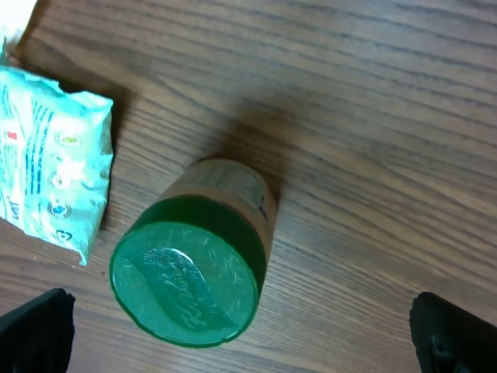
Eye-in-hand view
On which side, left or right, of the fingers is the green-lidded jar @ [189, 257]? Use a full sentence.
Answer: With respect to the fingers, the green-lidded jar @ [189, 257] is located on the left.
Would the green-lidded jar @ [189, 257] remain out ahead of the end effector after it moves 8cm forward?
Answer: nope
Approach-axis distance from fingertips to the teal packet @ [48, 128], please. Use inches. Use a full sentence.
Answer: To be level with the teal packet @ [48, 128], the gripper must still advance 4.0in.
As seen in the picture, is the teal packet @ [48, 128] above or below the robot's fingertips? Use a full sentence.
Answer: In the picture, the teal packet @ [48, 128] is above the robot's fingertips.
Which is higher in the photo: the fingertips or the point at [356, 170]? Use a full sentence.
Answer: In the photo, the point at [356, 170] appears higher than the fingertips.
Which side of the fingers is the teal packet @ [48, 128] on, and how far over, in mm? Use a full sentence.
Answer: Lining my fingers up with the teal packet @ [48, 128] takes a sideways move of 108mm to the left.
